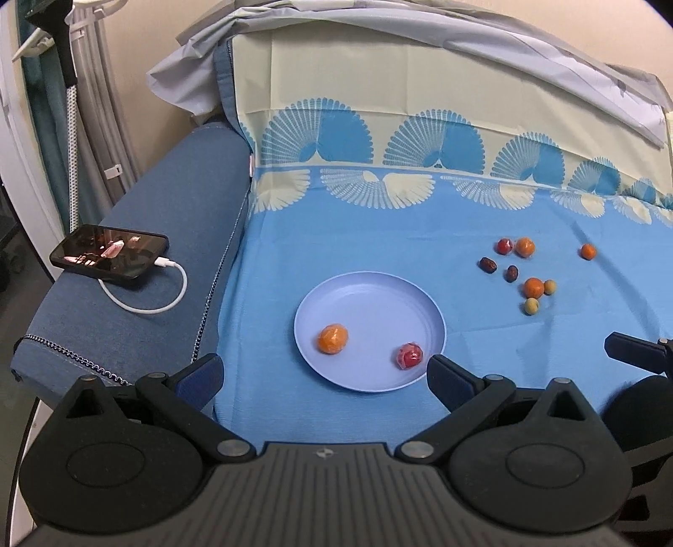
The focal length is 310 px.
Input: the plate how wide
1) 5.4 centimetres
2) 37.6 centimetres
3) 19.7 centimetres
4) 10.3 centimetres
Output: 3)
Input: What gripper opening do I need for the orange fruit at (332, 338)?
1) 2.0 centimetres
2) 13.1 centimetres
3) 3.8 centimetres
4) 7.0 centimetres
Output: 3)
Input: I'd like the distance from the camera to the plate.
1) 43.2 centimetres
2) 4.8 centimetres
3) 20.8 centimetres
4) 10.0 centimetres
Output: 1)
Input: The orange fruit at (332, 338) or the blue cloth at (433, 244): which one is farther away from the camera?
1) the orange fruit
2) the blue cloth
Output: 2)
